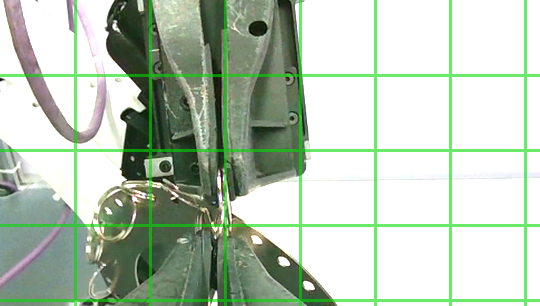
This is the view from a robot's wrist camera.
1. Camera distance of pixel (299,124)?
22 cm
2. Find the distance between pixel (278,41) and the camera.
22 cm
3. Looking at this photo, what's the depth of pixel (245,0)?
20 cm
